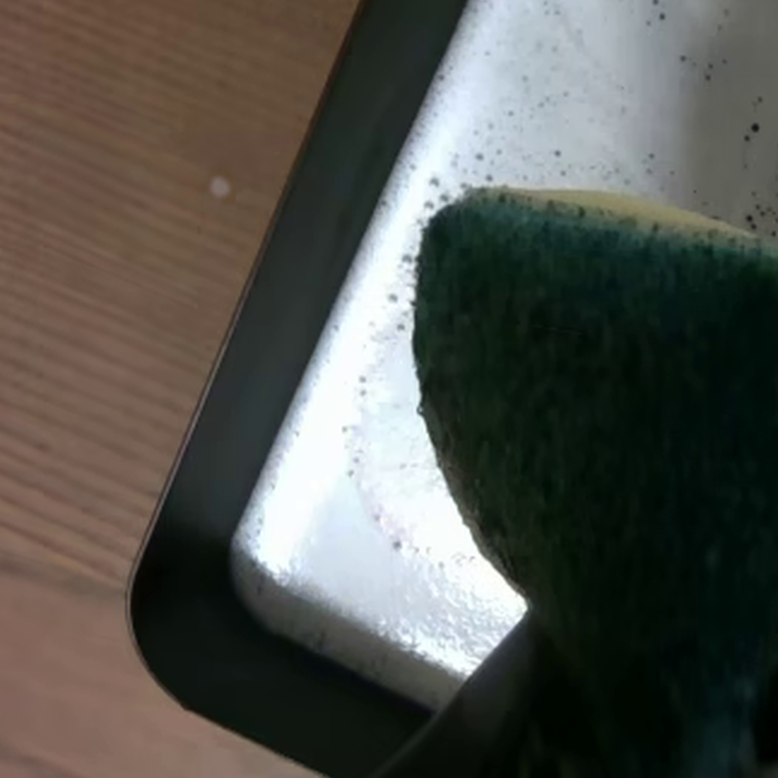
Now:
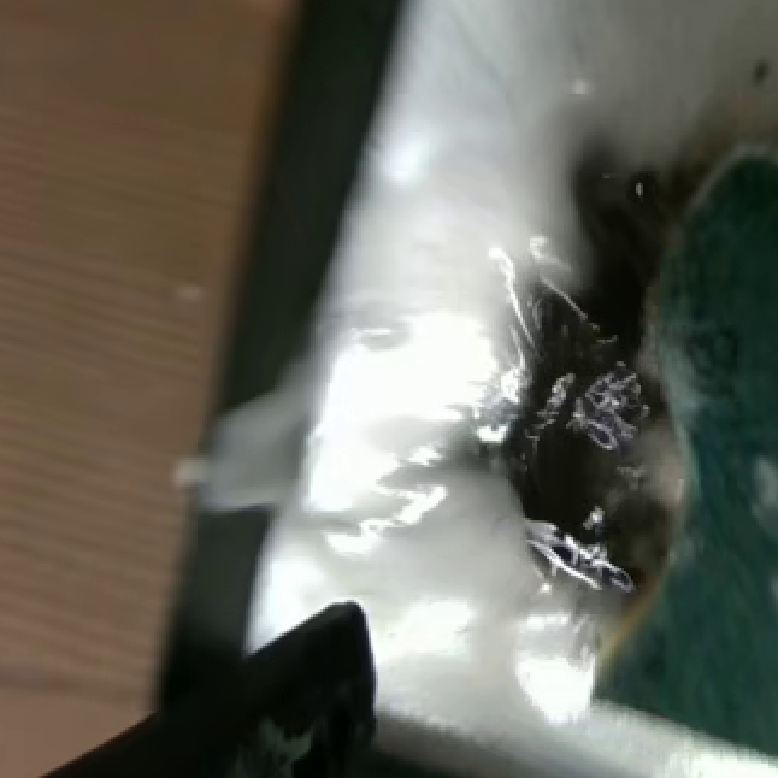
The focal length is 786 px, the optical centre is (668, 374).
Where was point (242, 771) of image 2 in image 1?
on the gripper
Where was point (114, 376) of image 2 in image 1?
[128, 259]
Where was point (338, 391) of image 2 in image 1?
[364, 305]
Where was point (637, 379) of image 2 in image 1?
hidden
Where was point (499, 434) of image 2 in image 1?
hidden
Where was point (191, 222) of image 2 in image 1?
[237, 117]
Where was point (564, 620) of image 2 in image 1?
hidden
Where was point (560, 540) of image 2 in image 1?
hidden
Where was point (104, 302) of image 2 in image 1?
[132, 183]
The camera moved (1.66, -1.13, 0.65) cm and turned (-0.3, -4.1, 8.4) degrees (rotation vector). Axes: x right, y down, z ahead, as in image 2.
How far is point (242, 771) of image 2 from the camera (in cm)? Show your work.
In image 1: it moves with the camera, so can't triangulate
Depth ≈ 7.6 cm
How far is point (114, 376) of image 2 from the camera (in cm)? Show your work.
In image 1: (128, 259)
Lens distortion: small
Corrected for the turn = (128, 259) rotated by (0.3, 4.1, -8.4) degrees = (196, 333)
Parallax in x = 196 − 114 = 82 px
Pixels from centre = 196 − 668 = -472 px
Depth = (focal length × move right − pixels from centre × move ahead) / parallax = (786 × 1.66 − (-472) × 0.65) / 82 = (1304.76 − (-306.8)) / 82 = 1611.56 / 82 = 19.7 cm
